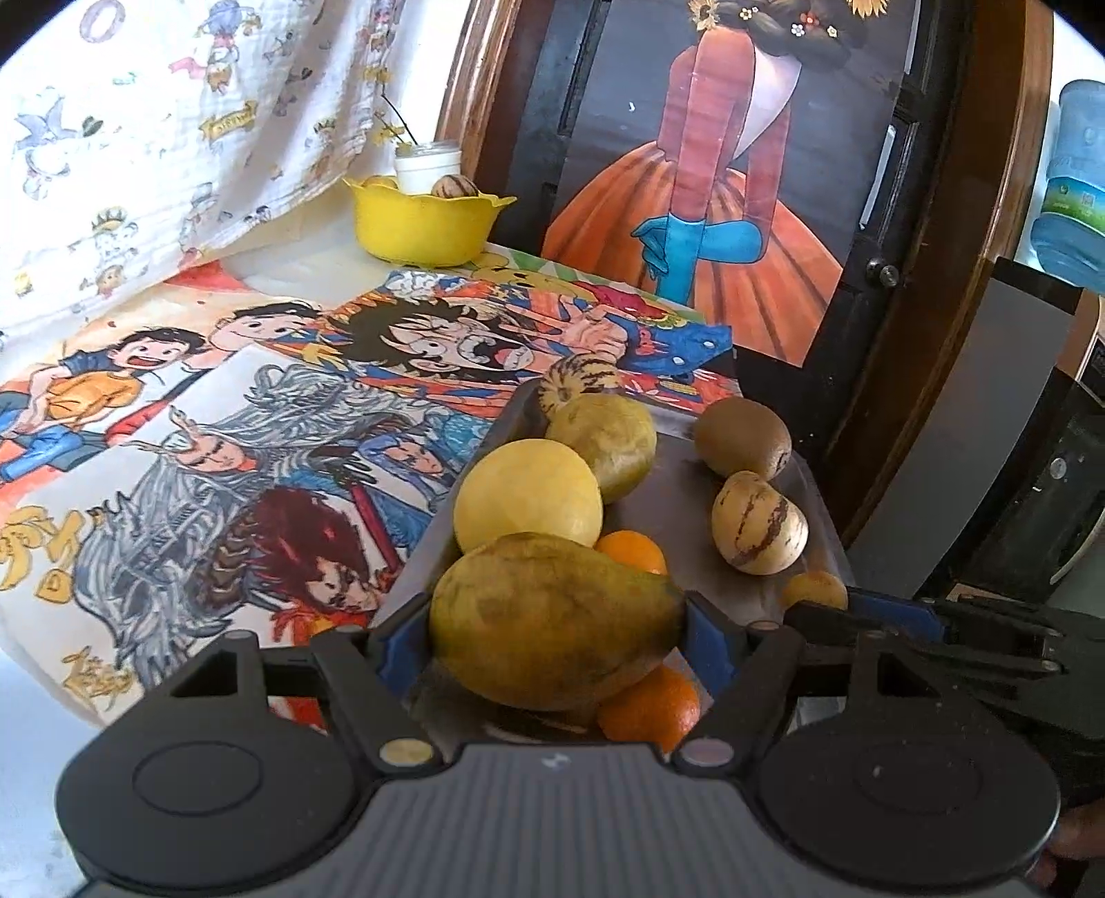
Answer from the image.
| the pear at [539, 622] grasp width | 6 centimeters |
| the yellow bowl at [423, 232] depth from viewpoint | 52 centimeters |
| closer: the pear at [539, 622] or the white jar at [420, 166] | the pear |
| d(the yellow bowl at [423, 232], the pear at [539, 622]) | 53 centimeters |
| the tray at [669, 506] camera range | 28 centimeters |
